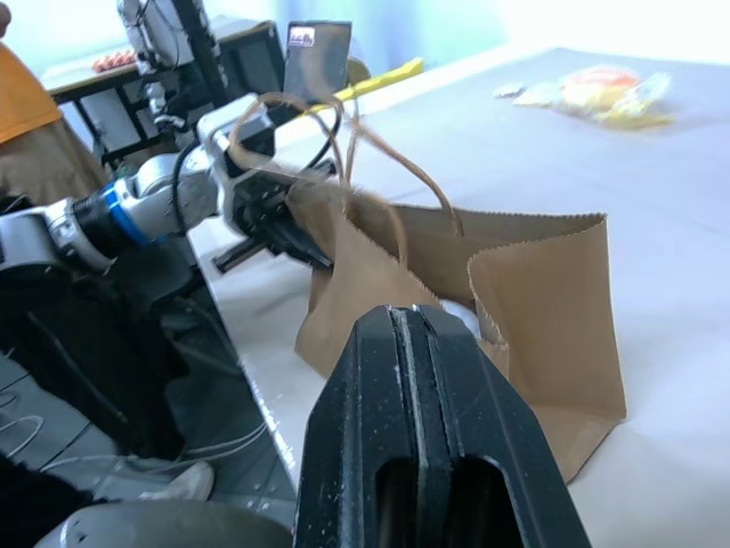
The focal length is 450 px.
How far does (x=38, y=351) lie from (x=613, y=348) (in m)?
1.077

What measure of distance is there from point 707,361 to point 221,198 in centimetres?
32.8

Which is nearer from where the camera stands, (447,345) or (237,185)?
(447,345)

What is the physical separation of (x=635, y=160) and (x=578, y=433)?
13.28 inches

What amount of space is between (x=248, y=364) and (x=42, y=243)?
0.607 ft

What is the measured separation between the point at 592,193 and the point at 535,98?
0.268 meters

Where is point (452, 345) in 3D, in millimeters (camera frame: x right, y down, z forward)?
(15, 11, 74)

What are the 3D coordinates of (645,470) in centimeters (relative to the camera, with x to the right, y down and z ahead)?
(14.3, 9.7, 22.1)

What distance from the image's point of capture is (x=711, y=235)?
1.105 ft

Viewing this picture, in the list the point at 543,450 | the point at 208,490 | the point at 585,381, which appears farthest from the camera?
the point at 208,490

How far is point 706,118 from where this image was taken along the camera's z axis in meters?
0.480

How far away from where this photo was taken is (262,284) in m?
0.428

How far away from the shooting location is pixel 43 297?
357mm

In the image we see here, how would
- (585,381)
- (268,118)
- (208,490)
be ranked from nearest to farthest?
(585,381)
(268,118)
(208,490)

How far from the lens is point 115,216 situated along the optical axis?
0.353 metres

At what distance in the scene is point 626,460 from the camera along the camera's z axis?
226 mm

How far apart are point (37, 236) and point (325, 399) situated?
0.373 metres

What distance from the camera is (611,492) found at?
0.216 meters

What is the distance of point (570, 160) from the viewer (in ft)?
1.569

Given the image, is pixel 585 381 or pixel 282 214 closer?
pixel 585 381

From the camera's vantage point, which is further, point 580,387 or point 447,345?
point 580,387

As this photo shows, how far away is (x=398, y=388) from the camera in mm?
64

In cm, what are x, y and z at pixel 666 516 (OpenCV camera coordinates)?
(14.2, 11.0, 20.3)
